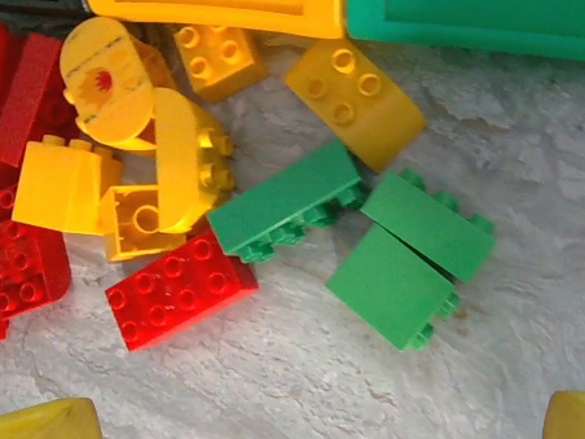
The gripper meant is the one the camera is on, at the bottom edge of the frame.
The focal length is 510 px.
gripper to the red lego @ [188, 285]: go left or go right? Left.
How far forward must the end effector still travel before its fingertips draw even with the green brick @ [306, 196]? 4.6 inches.
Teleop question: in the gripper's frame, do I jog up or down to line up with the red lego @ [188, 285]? Down.
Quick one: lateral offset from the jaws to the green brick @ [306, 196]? Left 0.2 inches.
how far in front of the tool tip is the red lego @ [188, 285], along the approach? 4.8 inches.
